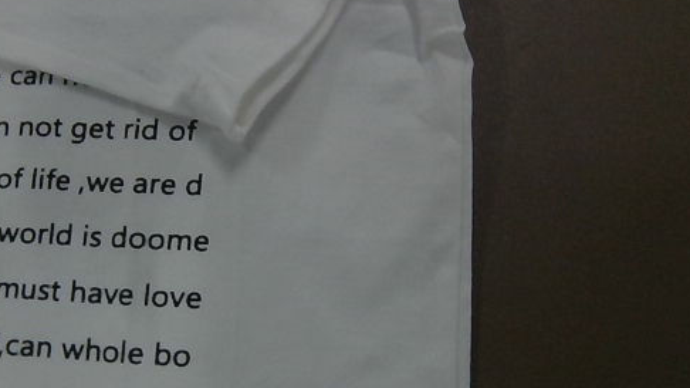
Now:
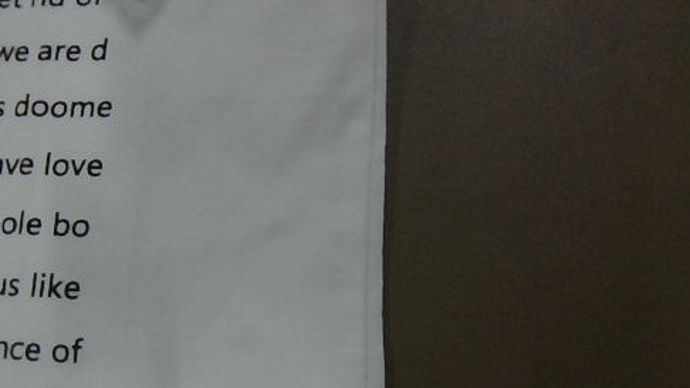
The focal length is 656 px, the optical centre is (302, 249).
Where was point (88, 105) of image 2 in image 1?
[185, 239]
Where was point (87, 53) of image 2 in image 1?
[182, 187]
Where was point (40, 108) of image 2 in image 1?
[137, 240]
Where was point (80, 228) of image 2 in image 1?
[181, 358]
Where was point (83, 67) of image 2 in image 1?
[178, 201]
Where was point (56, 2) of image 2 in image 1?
[149, 135]
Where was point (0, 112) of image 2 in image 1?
[97, 242]
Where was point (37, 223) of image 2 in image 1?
[139, 353]
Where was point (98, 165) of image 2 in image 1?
[197, 298]
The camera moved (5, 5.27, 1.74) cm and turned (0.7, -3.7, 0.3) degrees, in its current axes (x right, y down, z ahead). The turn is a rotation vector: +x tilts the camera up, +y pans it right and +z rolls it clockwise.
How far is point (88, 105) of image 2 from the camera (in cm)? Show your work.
Same point in image 1: (185, 239)
Lens distortion: small
With the camera's turn undone = (185, 239) rotated by (-0.7, 3.7, -0.3) degrees = (228, 248)
Parallax in y = 248 − 105 = 143 px
Pixels from centre = 248 − 249 = -1 px
Depth = (focal length × move down − pixels from centre × move ahead) / parallax = (656 × 5.27 − (-1) × 1.74) / 143 = (3457.12 − (-1.74)) / 143 = 3458.86 / 143 = 24.2 cm
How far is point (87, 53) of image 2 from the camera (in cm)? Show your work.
Same point in image 1: (182, 187)
Lens distortion: small
With the camera's turn undone = (182, 187) rotated by (-0.7, 3.7, -0.3) degrees = (225, 196)
Parallax in y = 196 − 53 = 143 px
Pixels from centre = 196 − 249 = -53 px
Depth = (focal length × move down − pixels from centre × move ahead) / parallax = (656 × 5.27 − (-53) × 1.74) / 143 = (3457.12 − (-92.22)) / 143 = 3549.34 / 143 = 24.8 cm
